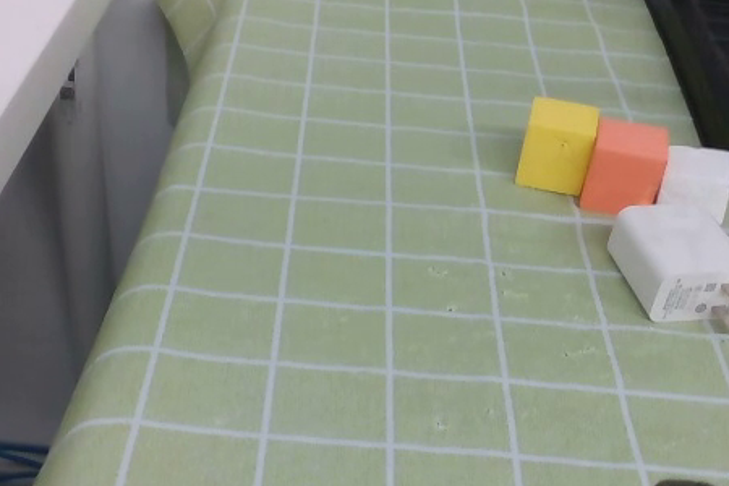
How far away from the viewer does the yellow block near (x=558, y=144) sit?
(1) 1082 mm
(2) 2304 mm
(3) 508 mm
3
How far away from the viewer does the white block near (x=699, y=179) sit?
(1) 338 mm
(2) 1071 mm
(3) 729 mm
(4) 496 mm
4
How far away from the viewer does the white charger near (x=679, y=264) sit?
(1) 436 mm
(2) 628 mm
1
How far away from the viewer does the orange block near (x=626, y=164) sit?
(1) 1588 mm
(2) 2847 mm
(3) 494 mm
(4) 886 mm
3
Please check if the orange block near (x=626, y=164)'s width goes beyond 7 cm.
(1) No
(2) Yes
1
